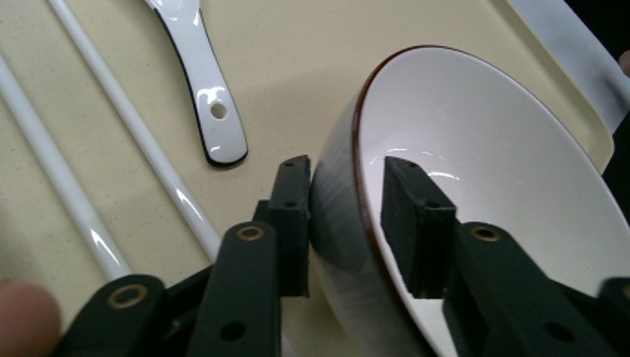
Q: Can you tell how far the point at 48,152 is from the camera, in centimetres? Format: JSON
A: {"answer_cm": 10.4}
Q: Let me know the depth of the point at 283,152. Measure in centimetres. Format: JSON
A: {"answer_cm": 14.4}
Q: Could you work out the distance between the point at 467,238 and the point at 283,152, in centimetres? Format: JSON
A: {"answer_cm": 9.2}
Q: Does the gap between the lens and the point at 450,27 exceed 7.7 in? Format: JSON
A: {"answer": true}
